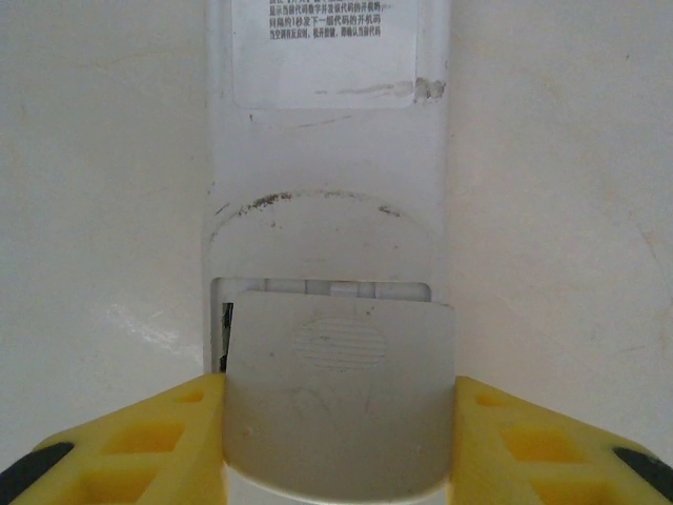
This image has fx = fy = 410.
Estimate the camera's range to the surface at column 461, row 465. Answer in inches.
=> The surface at column 461, row 465 is at a depth of 3.0 in.
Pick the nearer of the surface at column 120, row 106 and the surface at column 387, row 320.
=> For the surface at column 120, row 106 versus the surface at column 387, row 320, closer to the camera is the surface at column 387, row 320.
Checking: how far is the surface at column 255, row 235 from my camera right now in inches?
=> The range from the camera to the surface at column 255, row 235 is 3.6 in.
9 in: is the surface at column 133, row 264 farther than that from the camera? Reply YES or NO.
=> NO.
